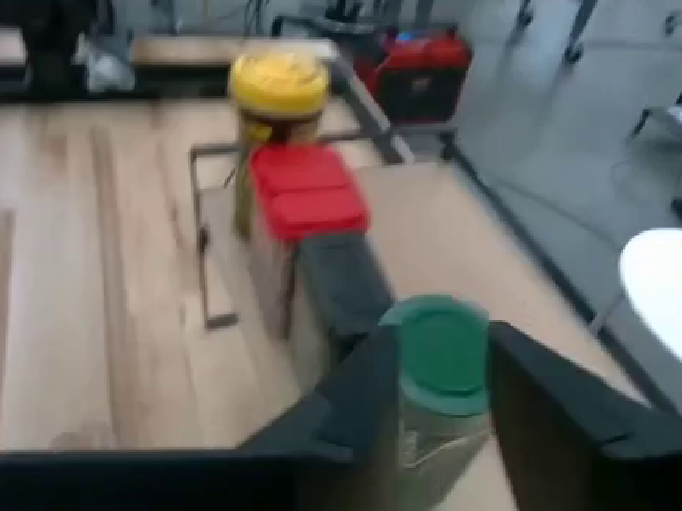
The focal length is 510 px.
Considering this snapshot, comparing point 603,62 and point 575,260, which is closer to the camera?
point 575,260

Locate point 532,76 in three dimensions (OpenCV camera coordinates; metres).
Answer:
(1.164, -1.090, 2.981)

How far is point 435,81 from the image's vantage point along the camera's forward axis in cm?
216.1

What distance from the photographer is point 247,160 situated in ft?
0.93

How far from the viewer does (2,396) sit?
0.39 metres

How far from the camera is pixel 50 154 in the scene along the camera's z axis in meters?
0.59

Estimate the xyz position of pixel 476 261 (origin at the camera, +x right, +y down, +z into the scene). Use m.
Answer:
(0.093, 0.004, 0.341)

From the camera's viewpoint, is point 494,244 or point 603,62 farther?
point 603,62

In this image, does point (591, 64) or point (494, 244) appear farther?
point (591, 64)

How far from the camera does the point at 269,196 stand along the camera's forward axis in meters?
0.24

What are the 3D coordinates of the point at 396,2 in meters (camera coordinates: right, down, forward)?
(0.316, -1.414, 2.818)

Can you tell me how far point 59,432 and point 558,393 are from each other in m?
0.40

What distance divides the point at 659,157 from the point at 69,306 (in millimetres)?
2866

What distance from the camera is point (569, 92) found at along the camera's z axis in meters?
2.92

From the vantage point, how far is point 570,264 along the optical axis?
1.84m

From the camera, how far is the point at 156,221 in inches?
21.26

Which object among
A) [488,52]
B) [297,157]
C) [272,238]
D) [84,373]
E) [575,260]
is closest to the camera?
[272,238]

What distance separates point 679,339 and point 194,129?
2.477ft

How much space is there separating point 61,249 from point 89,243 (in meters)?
0.02

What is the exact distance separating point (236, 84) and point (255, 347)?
13.5 centimetres

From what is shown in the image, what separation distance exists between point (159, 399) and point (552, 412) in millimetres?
387

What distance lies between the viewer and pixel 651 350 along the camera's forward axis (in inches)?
61.83

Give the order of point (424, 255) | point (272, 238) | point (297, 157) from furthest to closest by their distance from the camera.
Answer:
point (424, 255)
point (297, 157)
point (272, 238)
